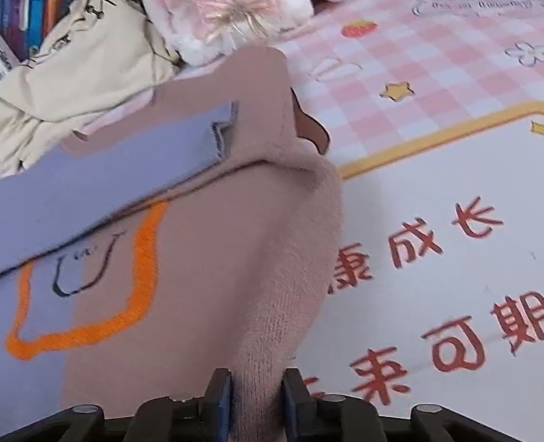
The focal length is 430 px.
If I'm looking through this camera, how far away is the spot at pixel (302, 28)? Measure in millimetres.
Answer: I'd estimate 442 mm.
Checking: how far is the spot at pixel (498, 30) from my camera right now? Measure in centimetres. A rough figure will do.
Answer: Around 32 cm.
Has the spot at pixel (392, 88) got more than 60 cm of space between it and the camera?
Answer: no
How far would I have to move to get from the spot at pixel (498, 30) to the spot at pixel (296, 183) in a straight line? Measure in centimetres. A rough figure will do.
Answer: roughly 25 cm
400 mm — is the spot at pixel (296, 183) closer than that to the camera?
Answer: yes
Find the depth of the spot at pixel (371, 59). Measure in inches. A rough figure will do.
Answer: I'd estimate 14 in.
